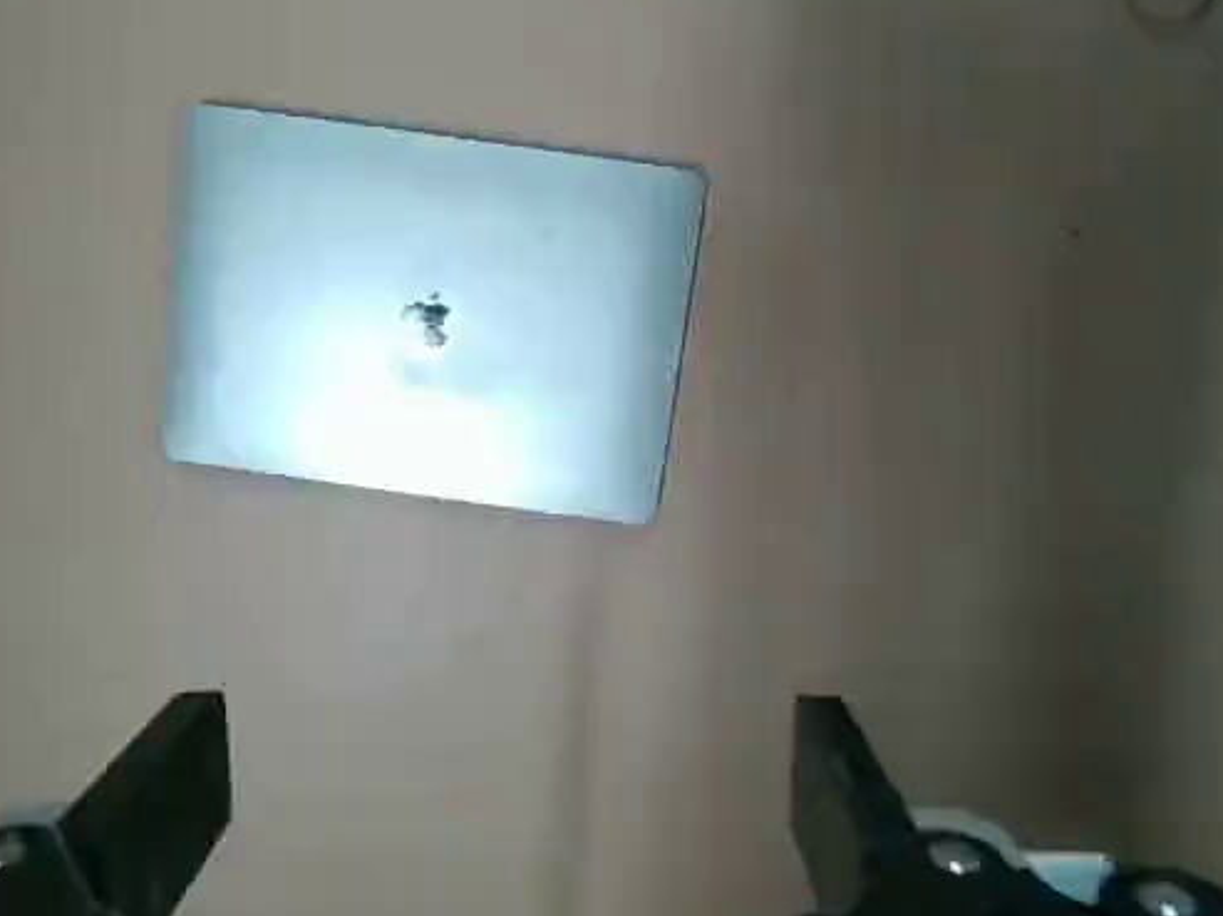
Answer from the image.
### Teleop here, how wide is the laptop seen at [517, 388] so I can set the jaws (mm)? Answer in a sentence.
The real width of the laptop seen at [517, 388] is roughly 217mm.

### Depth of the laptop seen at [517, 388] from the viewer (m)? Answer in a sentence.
Looking through the camera, the laptop seen at [517, 388] is about 0.584m away.

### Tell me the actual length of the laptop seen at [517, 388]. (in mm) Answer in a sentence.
Measured end to end, the laptop seen at [517, 388] is approximately 308mm.

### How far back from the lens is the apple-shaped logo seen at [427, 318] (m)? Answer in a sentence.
The camera sees the apple-shaped logo seen at [427, 318] at a depth of 0.580m.

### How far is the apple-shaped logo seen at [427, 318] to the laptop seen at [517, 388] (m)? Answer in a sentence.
The vector from the apple-shaped logo seen at [427, 318] to the laptop seen at [517, 388] has a length of 0.068m.

